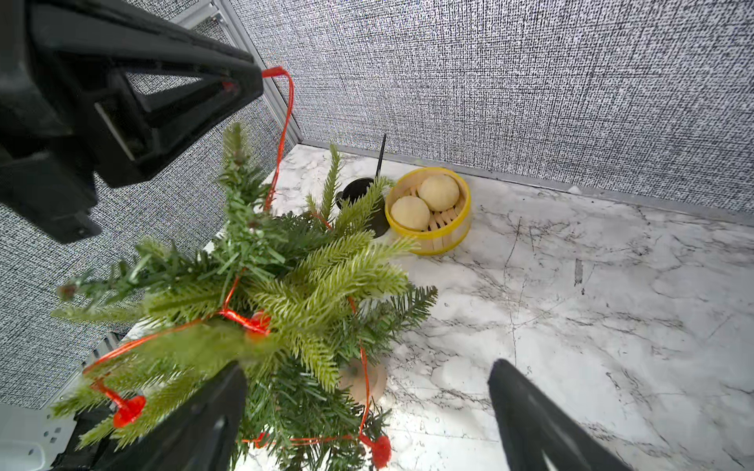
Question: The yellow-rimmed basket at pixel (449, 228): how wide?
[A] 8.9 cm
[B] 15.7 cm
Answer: B

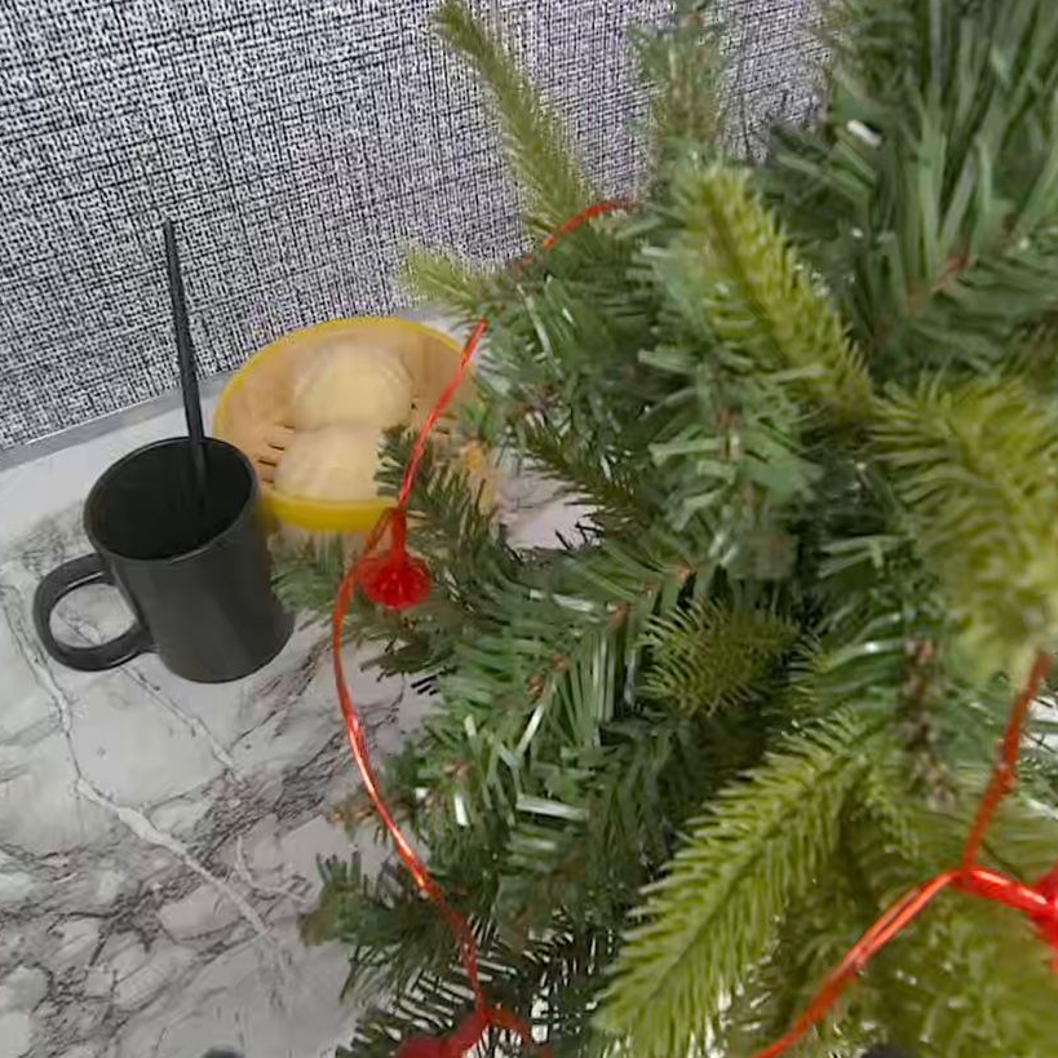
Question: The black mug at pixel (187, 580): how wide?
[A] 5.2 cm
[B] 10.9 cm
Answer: B

